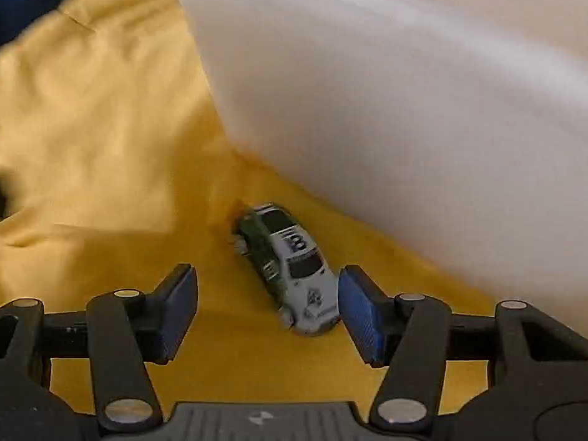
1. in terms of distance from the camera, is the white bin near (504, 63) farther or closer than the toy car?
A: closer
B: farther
A
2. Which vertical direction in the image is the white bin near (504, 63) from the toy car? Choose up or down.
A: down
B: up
B
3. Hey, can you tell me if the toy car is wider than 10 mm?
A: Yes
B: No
A
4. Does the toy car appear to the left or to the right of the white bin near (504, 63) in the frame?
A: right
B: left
B
